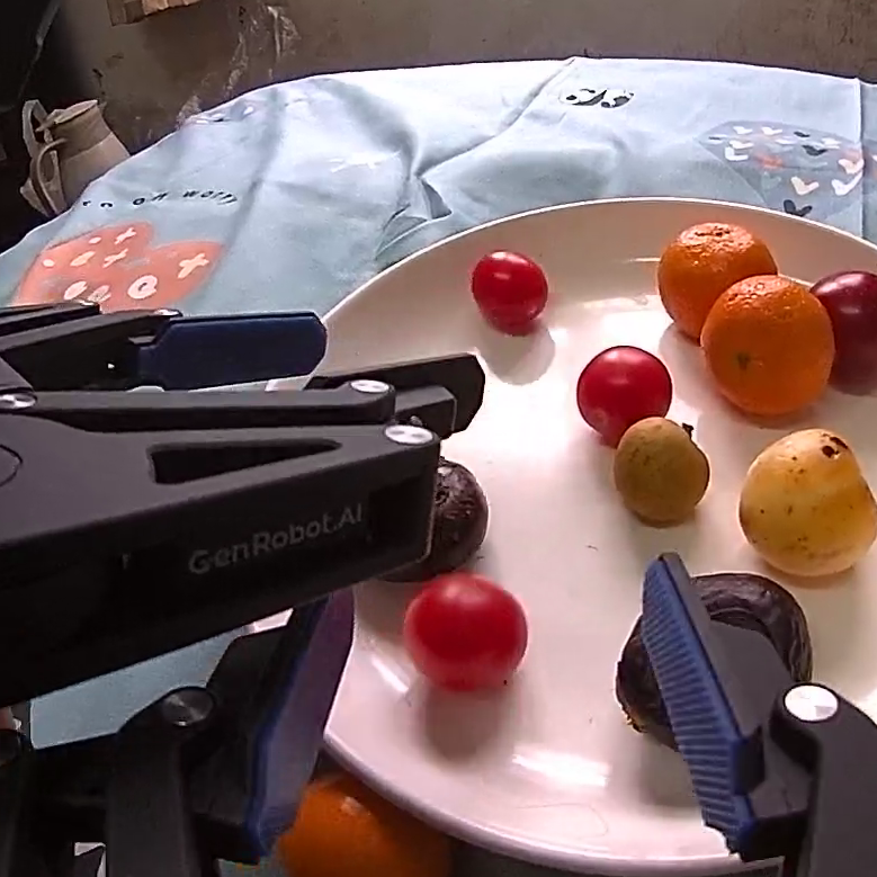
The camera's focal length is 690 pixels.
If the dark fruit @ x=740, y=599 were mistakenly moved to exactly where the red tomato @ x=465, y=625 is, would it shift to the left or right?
left
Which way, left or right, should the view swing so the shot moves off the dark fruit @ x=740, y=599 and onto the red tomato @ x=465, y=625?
left
